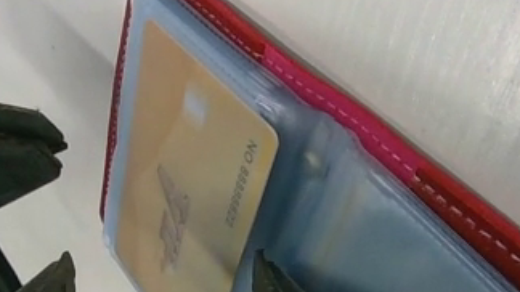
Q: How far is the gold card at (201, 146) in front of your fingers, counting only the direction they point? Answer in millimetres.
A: 23 millimetres
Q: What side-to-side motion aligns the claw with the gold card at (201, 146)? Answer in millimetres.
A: Right 9 millimetres
